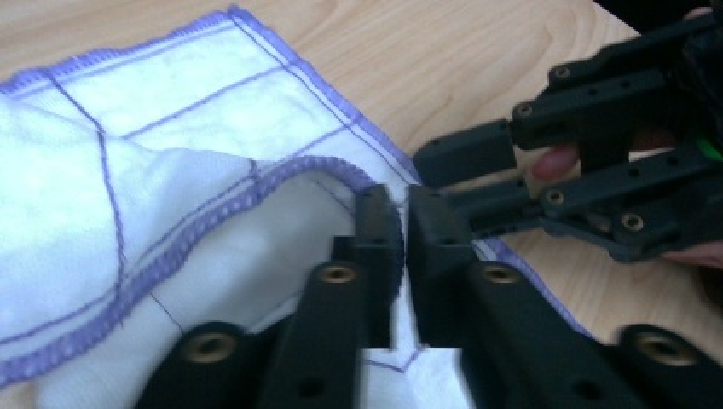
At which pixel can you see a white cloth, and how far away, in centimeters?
[171, 154], 13.4 centimeters
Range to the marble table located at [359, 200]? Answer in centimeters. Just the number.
no marble table in this image
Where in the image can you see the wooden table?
[476, 51]
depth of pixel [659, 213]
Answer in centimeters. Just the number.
10.6
